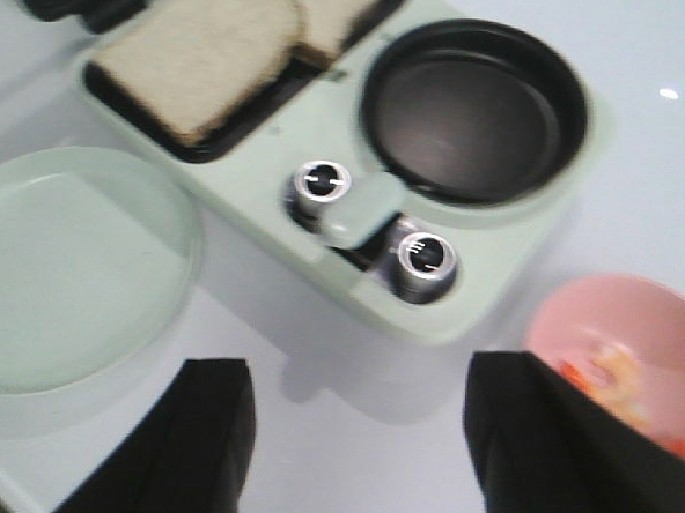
the spot at <194, 367> distance from viewpoint ... 11 cm
depth of the spot at <559, 510> ... 7 cm
farther from lens, the spot at <199, 184> or the spot at <196, 376> ... The spot at <199, 184>
the spot at <419, 314> depth ... 35 cm
